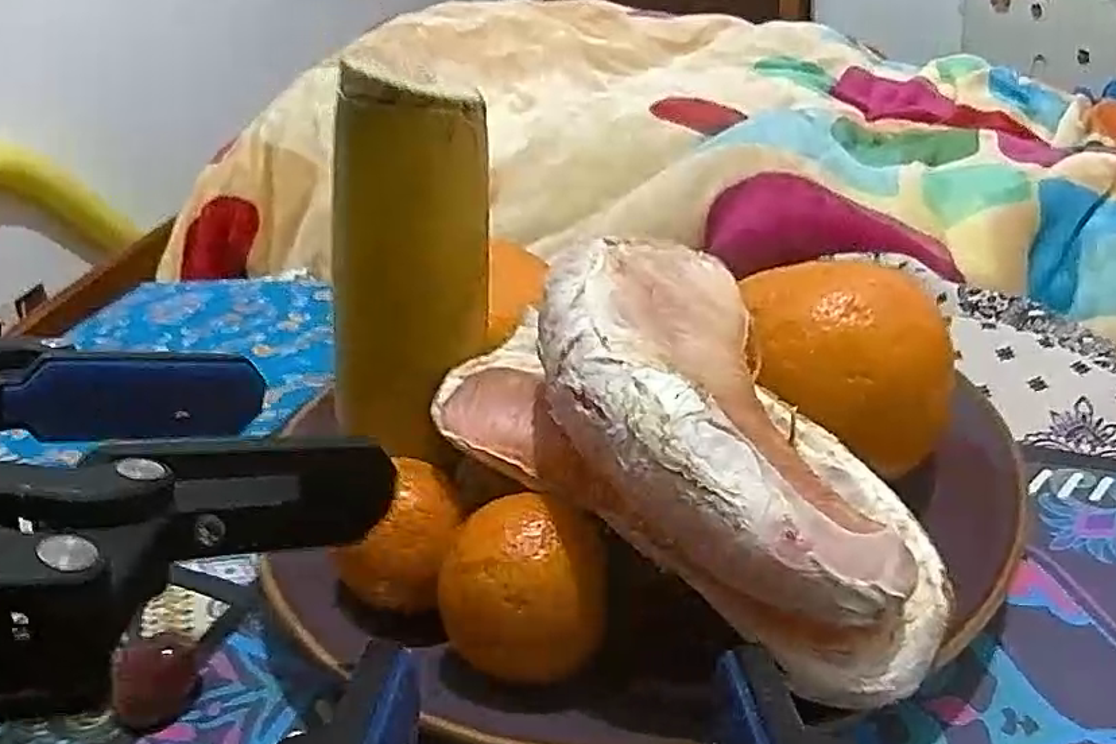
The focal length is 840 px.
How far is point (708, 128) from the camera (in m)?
0.597
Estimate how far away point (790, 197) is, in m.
0.431
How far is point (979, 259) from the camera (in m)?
0.438
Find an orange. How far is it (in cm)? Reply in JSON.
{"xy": [849, 343], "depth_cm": 17.7}
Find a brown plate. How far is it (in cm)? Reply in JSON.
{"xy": [639, 706], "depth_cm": 15.4}
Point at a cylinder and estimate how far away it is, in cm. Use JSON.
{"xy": [407, 208], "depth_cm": 16.9}
